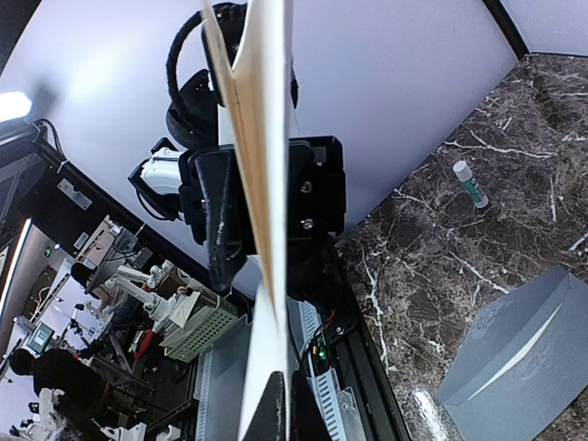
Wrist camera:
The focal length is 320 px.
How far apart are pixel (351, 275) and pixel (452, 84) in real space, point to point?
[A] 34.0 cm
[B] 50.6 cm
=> B
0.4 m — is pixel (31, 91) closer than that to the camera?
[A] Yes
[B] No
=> B
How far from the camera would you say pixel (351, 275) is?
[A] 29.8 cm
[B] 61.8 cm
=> B
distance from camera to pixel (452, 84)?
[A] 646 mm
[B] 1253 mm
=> A
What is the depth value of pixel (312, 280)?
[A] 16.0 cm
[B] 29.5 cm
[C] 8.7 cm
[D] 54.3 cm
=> D
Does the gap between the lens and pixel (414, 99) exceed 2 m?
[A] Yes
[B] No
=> B
